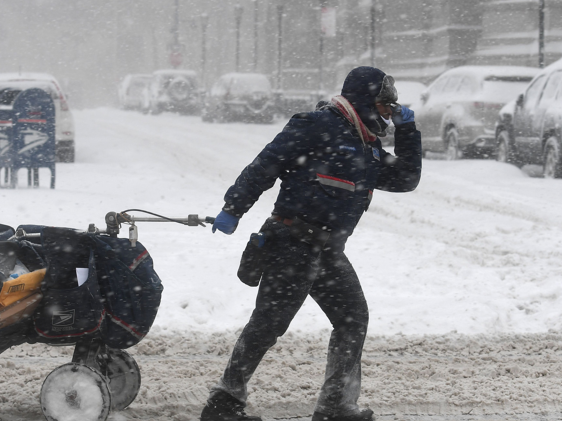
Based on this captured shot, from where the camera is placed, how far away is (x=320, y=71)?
33.0 m

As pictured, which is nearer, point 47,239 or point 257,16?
point 47,239

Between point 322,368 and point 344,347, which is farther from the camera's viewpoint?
point 322,368

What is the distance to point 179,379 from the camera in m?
4.79

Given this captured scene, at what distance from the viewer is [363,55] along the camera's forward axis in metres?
37.0

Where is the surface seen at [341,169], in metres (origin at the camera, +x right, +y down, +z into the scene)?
(0.25, -0.17, 3.80)

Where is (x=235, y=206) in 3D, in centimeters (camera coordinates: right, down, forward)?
(-19, -2, 372)

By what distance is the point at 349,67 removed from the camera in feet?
124

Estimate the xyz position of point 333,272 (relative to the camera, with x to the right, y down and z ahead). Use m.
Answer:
(0.23, 0.27, 3.94)

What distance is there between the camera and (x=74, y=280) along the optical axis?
12.7 feet

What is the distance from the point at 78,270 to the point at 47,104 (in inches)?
341

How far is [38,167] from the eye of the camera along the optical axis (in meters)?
12.0

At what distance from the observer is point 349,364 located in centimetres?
406

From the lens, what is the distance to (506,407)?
444 centimetres

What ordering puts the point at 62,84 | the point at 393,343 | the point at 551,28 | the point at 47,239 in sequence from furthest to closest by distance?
the point at 62,84
the point at 551,28
the point at 393,343
the point at 47,239

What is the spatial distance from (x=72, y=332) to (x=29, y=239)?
19.3 inches

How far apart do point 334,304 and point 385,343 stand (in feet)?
5.60

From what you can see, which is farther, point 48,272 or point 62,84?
point 62,84

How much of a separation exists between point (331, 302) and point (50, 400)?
4.22 feet

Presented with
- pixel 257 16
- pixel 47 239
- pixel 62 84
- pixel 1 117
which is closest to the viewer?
pixel 47 239

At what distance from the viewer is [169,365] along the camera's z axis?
506cm

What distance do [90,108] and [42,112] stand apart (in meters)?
46.4

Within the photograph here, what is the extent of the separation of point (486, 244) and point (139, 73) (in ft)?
191
